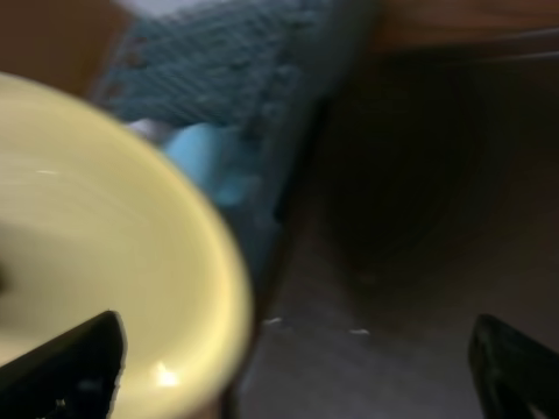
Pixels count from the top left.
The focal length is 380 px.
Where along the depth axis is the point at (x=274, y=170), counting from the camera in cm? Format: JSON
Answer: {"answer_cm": 37.8}
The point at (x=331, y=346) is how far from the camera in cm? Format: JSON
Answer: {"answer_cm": 31.6}
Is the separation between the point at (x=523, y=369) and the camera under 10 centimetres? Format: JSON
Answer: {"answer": true}
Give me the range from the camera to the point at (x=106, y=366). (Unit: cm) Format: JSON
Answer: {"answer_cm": 8.9}
